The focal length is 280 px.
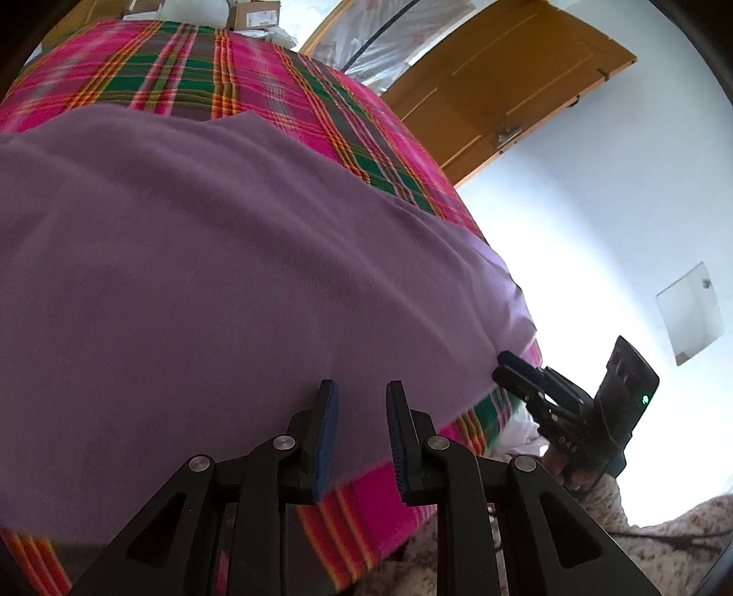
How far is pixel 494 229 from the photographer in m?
1.435

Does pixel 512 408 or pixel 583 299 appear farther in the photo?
pixel 583 299

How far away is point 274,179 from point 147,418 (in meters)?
0.143

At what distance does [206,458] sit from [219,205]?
11.1cm

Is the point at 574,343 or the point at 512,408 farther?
the point at 574,343

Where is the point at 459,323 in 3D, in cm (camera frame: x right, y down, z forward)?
(7.8, 0.7, 22.5)

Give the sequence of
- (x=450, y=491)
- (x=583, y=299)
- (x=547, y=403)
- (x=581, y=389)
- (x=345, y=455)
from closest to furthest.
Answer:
(x=450, y=491)
(x=345, y=455)
(x=547, y=403)
(x=581, y=389)
(x=583, y=299)

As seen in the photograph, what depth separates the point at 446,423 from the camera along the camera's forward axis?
163mm

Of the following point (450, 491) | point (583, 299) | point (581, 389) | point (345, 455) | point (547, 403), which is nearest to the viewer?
point (450, 491)

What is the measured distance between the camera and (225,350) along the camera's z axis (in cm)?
10.1

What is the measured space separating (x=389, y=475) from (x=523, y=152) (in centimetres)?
169.4

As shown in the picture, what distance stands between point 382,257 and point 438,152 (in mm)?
1503

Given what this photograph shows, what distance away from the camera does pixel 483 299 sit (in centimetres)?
28.0

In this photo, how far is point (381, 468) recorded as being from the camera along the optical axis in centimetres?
12.7

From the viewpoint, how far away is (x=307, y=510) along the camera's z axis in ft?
0.313

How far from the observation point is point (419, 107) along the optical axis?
1402 mm

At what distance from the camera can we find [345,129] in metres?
0.298

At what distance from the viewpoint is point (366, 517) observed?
0.109 metres

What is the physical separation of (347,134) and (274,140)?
172mm

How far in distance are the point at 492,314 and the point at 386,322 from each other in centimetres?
17.2

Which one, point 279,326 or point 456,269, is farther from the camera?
point 456,269

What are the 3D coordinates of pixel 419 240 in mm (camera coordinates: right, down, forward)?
(46, -63, 228)

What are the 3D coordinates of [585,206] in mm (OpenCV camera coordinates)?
(1145, -567, 1052)
